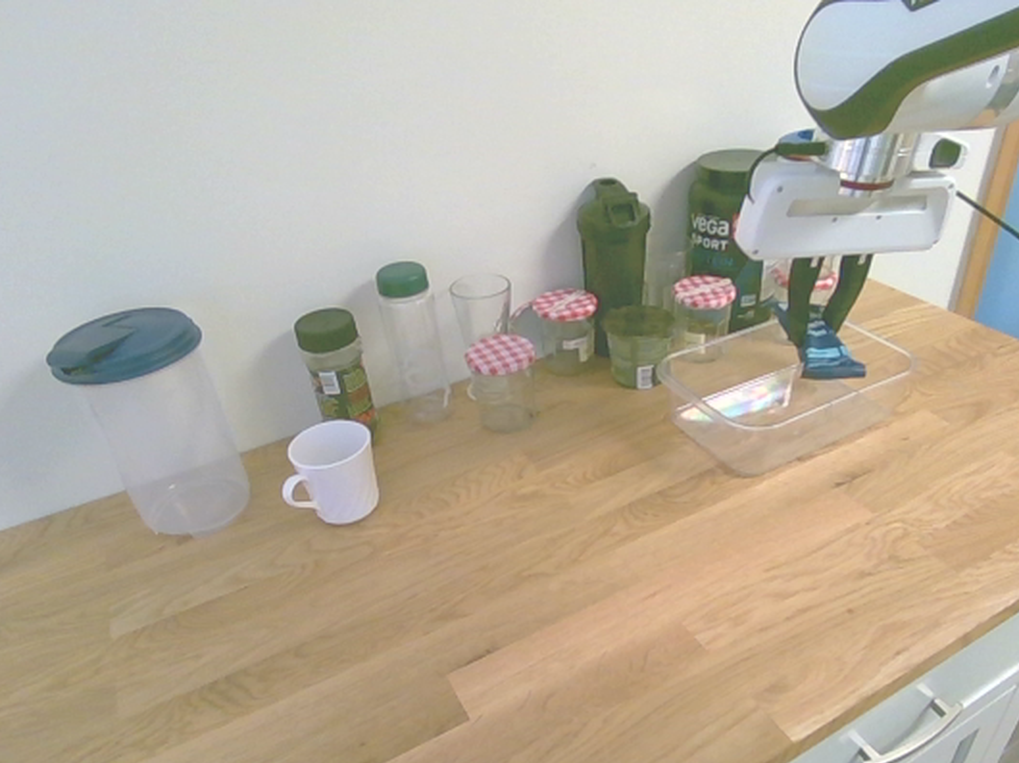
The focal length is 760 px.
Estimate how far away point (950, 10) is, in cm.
42.3
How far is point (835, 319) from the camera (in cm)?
74.5
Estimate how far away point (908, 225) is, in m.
0.692
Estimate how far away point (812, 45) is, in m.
0.502
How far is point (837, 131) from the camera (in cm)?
51.9
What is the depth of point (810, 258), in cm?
69.6
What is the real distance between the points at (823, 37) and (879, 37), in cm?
4.2
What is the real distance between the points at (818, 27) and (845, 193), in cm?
18.5
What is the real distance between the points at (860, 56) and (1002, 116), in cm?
13.5
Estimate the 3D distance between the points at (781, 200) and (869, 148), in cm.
7.6
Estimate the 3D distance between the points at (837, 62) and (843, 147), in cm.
14.5
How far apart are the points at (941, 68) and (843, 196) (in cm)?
22.0
